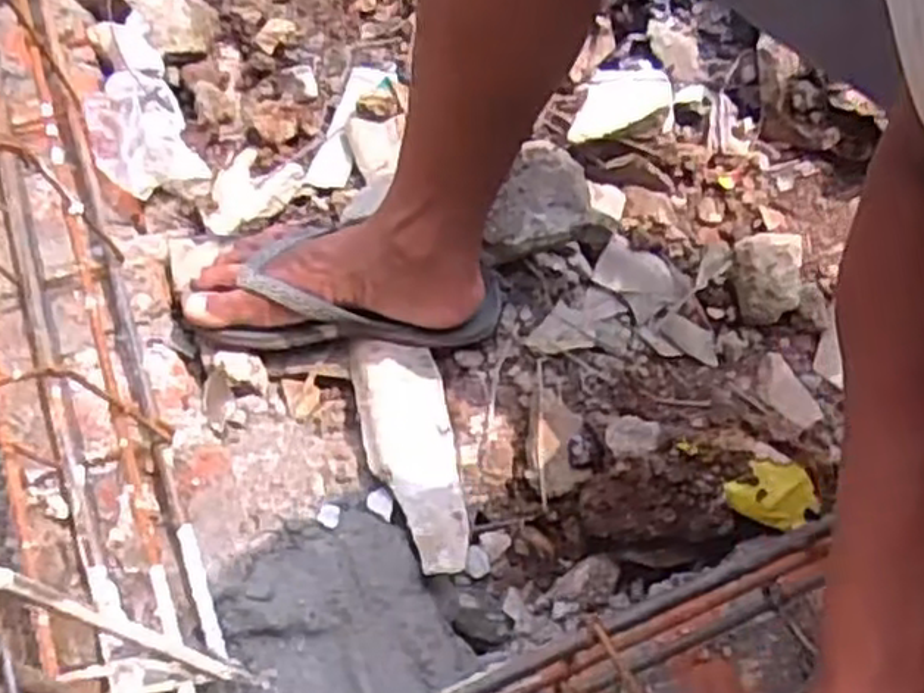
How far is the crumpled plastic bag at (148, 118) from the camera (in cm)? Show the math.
Edge pixels: (109, 22), (186, 198)
Physical size ≈ 17.9 cm
Size in pixels = sqrt((186 - 109)^2 + (198 - 22)^2) = 192 px
Focal length ≈ 970 px
Depth = focal length * physical size / size in pixels = 970 * 17.9 / 192 = 90.4 cm
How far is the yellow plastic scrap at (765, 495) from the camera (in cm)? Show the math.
Edge pixels: (723, 496), (818, 496)
Physical size ≈ 7.6 cm
Size in pixels = 818 - 723 = 95 px
Depth = focal length * physical size / size in pixels = 970 * 7.6 / 95 = 77.6 cm
